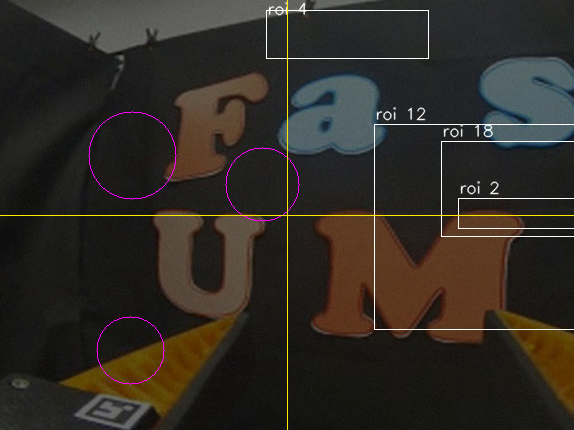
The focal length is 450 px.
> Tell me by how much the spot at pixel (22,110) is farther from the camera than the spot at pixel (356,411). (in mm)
264
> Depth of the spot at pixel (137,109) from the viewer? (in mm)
1114
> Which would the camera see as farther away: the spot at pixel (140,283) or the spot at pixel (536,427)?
spot at pixel (140,283)
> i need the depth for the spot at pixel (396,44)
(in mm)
837
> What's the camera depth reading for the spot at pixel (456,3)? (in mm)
797
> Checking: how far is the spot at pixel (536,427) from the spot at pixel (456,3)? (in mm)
954
